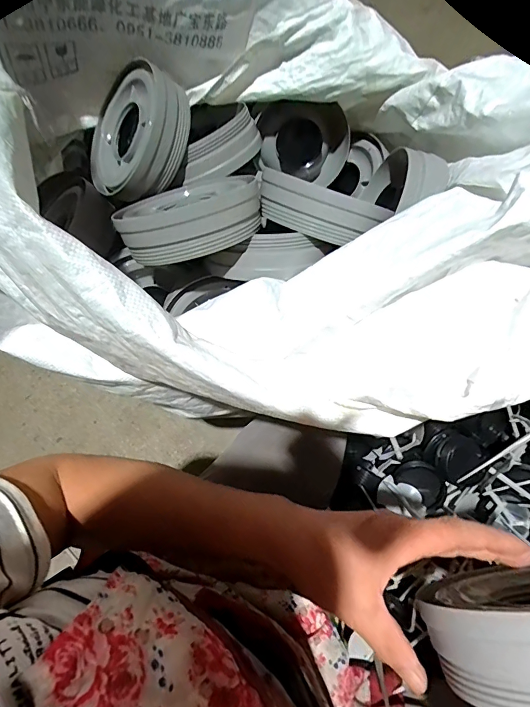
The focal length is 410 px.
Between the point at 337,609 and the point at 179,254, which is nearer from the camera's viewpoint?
the point at 337,609

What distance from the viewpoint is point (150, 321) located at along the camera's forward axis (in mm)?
307

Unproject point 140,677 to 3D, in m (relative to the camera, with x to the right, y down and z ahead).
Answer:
(-0.063, 0.163, 0.206)

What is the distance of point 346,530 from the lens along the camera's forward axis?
0.270m

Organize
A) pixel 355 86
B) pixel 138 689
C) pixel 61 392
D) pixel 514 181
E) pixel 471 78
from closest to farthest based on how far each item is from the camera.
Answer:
pixel 138 689 < pixel 514 181 < pixel 471 78 < pixel 355 86 < pixel 61 392

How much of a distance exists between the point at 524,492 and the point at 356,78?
23.68 inches

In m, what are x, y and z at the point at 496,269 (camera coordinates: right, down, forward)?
(0.223, -0.081, 0.394)

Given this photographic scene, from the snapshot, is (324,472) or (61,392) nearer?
(324,472)

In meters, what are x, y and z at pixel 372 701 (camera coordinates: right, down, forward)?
(0.112, 0.364, 0.429)

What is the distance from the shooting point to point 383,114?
585 mm

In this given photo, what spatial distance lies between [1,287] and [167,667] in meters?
0.310

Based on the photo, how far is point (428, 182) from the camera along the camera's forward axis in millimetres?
482

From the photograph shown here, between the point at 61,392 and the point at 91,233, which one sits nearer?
the point at 91,233

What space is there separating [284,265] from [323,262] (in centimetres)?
6.8

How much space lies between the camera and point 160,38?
475 millimetres

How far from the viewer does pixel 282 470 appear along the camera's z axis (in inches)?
19.94

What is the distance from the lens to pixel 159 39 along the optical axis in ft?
1.565

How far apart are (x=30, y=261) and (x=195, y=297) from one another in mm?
216

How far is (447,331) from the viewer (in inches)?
14.95

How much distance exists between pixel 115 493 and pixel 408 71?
0.618m

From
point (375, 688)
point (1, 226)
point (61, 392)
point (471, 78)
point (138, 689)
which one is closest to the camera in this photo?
point (138, 689)

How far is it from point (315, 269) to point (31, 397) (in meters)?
0.820

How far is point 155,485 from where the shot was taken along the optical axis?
32.2 cm
